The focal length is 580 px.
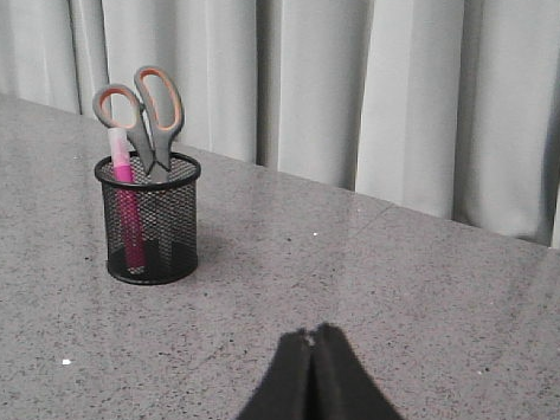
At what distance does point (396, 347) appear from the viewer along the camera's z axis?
0.454m

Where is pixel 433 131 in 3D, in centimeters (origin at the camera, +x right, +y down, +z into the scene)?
(18.0, -9.1, 66.9)

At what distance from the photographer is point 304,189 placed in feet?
2.427

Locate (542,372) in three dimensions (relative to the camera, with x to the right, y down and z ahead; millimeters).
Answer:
(201, 124, 433)

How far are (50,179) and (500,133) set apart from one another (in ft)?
1.773

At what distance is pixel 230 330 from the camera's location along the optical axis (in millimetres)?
464

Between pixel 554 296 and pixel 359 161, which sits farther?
pixel 359 161

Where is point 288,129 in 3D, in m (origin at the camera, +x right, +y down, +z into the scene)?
(0.011, -0.107, 0.772)

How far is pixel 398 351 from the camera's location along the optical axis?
0.448 metres

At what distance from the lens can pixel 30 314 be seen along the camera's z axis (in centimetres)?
47.3

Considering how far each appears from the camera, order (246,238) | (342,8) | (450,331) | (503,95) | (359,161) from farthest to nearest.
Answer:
(359,161) → (342,8) → (503,95) → (246,238) → (450,331)

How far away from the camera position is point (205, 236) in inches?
24.15

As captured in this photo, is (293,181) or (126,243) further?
(293,181)

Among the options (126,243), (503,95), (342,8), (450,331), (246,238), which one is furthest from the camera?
(342,8)

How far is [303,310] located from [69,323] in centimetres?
18.7

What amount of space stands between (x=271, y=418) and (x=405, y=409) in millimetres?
341

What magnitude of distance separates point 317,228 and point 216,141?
269 millimetres

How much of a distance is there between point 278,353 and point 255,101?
2.385ft

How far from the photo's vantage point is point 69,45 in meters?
0.954

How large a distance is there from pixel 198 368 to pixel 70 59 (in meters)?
0.705

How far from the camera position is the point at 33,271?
0.532m

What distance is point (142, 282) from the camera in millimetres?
521
